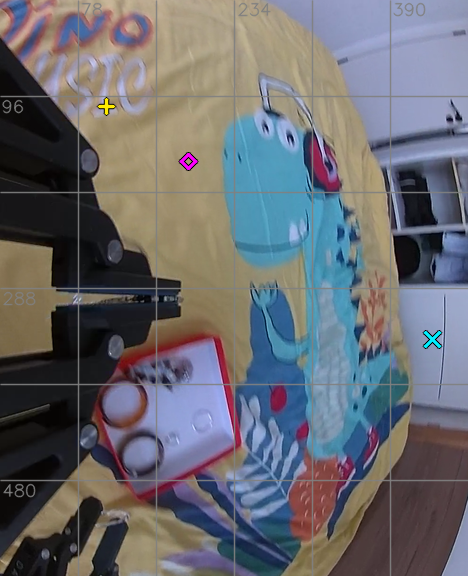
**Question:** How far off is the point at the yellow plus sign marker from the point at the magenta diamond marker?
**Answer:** approx. 16.3 centimetres

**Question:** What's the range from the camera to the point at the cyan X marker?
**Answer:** approx. 127.9 centimetres

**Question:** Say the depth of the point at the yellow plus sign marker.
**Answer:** approx. 33.6 centimetres

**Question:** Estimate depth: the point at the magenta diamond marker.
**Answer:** approx. 43.6 centimetres

